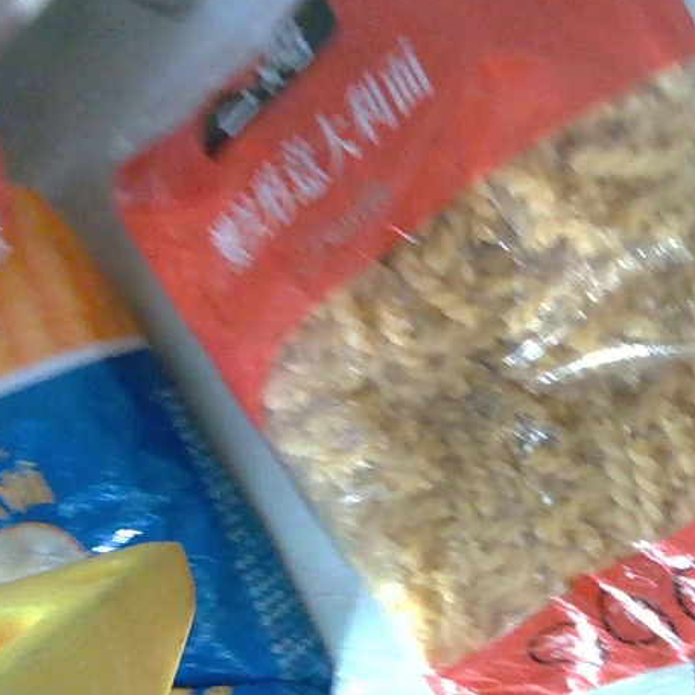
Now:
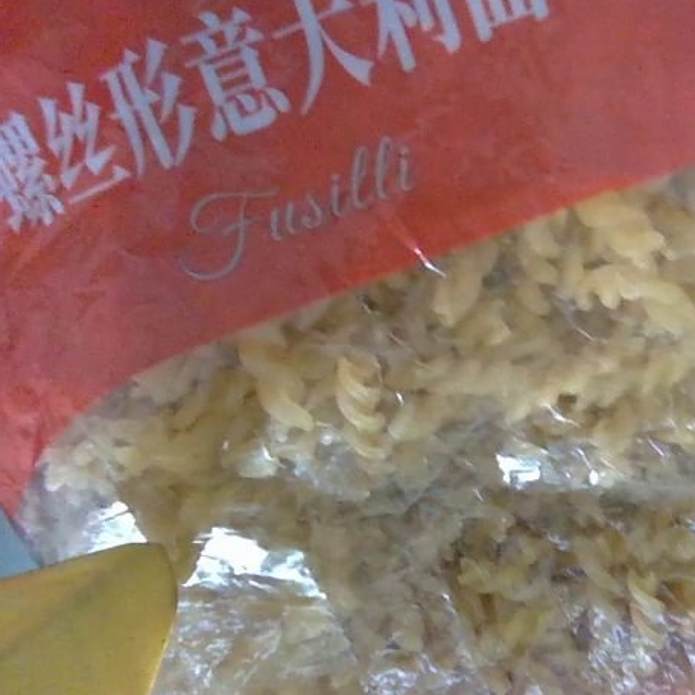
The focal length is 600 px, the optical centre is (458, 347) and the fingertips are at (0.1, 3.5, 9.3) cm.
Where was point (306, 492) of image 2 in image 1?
[386, 393]
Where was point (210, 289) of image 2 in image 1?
[311, 281]
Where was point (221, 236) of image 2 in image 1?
[312, 251]
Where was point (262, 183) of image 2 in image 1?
[324, 220]
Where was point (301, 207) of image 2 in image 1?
[343, 227]
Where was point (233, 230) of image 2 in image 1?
[316, 247]
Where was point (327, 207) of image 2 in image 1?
[355, 224]
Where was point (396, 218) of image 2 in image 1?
[386, 219]
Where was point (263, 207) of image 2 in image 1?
[327, 232]
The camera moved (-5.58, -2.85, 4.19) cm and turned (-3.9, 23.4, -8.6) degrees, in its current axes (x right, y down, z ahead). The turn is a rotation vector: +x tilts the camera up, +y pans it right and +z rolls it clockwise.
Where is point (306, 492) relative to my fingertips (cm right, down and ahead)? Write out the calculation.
Match in image 1: (386, 393)
Lens distortion: small
Without the rotation = (386, 393) rotated by (3.9, -23.4, 8.6) degrees = (106, 322)
Parallax in x = 106 − 306 = -200 px
Pixels from centre = 106 − 458 = -352 px
Depth = (focal length × move right − pixels from centre × move ahead) / parallax = (600 × (-5.58) − (-352) × 4.19) / (-200) = (-3348 − (-1474.88)) / (-200) = -1873.12 / (-200) = 9.4 cm
Right of the camera = (x − centre x) × depth / focal length = (306 − 458) × 9.4 / 600 = -2.4 cm
Down from the camera = (y − centre y) × depth / focal length = (492 − 347) × 9.4 / 600 = 2.3 cm
From the fingertips = (right, down, depth) − fingertips = (-2.4, 2.3, 9.4) − (0.1, 3.5, 9.3) = (-2.5, -1.2, 0.1) cm
Between the fingers? maybe
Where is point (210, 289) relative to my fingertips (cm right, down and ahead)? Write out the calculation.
Match in image 1: (311, 281)
Lens distortion: small
Without the rotation = (311, 281) rotated by (3.9, -23.4, 8.6) degrees = (19, 172)
Parallax in x = 19 − 210 = -191 px
Pixels from centre = 19 − 458 = -439 px
Depth = (focal length × move right − pixels from centre × move ahead) / parallax = (600 × (-5.58) − (-439) × 4.19) / (-191) = (-3348 − (-1839.41)) / (-191) = -1508.59 / (-191) = 7.9 cm
Right of the camera = (x − centre x) × depth / focal length = (210 − 458) × 7.9 / 600 = -3.3 cm
Down from the camera = (y − centre y) × depth / focal length = (289 − 347) × 7.9 / 600 = -0.8 cm
From the fingertips = (right, down, depth) − fingertips = (-3.3, -0.8, 7.9) − (0.1, 3.5, 9.3) = (-3.4, -4.3, -1.4) cm
Between the fingers? no
